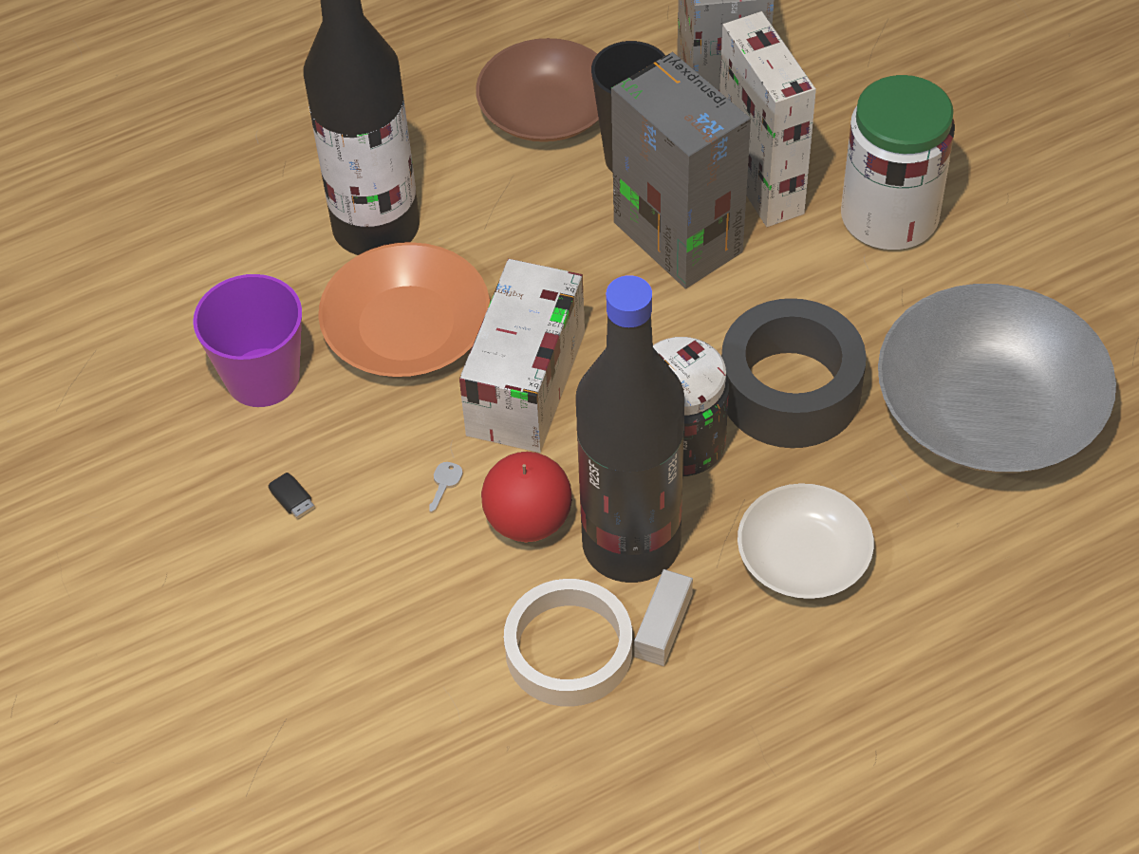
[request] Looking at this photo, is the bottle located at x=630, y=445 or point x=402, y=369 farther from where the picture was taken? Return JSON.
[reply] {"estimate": "point x=402, y=369"}
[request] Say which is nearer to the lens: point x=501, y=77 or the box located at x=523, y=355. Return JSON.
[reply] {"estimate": "box located at x=523, y=355"}
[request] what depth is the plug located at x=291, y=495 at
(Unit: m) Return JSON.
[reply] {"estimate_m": 1.63}
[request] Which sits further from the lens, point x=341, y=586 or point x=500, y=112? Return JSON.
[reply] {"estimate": "point x=500, y=112"}
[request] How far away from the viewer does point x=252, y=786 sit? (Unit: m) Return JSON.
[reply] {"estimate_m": 1.50}
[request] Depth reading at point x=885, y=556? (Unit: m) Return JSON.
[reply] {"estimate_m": 1.59}
